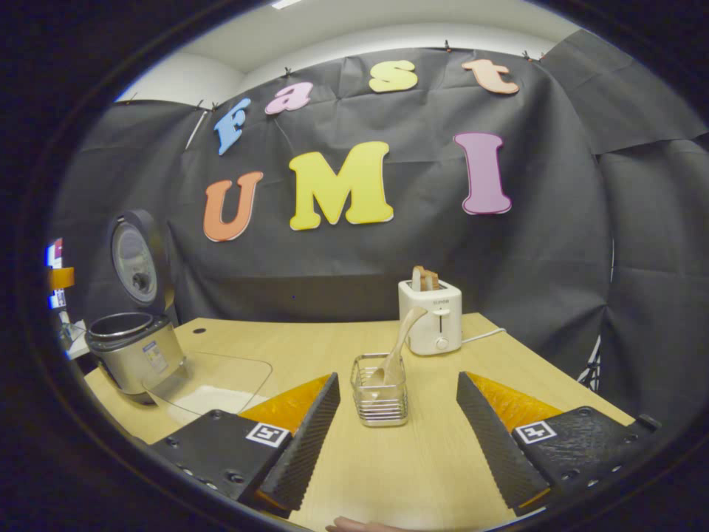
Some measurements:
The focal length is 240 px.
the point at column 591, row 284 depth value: 53.0 cm.
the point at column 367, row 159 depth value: 71.2 cm.
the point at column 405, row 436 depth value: 24.1 cm.
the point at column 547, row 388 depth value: 26.3 cm.
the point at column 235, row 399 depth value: 34.3 cm.
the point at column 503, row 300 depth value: 64.9 cm.
